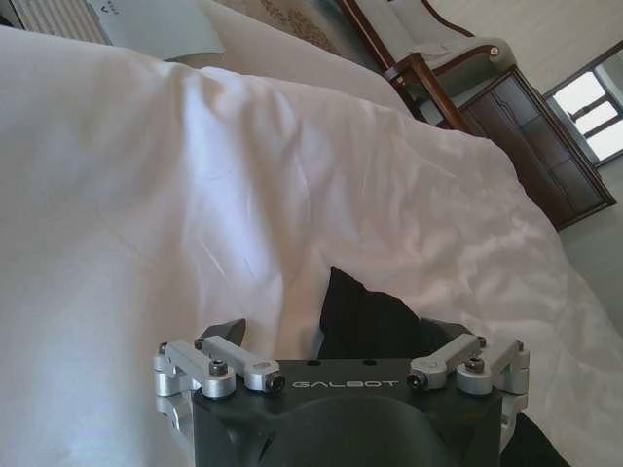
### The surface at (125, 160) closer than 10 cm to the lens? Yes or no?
no

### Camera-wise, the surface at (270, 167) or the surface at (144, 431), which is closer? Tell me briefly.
I'd say the surface at (144, 431).

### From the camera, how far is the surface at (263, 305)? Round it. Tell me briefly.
Depth: 23 cm.

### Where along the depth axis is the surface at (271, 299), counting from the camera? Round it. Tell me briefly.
Looks like 23 cm.

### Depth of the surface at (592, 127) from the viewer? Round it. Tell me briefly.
Roughly 284 cm.

